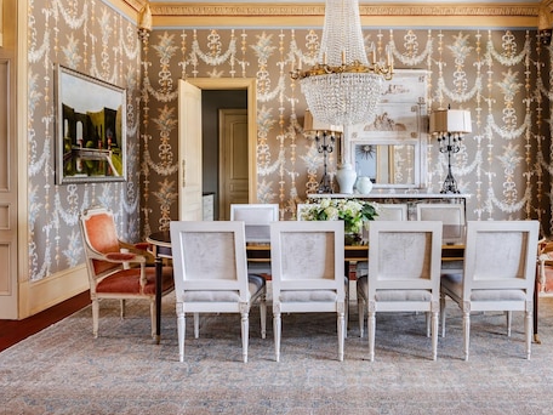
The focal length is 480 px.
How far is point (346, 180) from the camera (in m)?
5.664
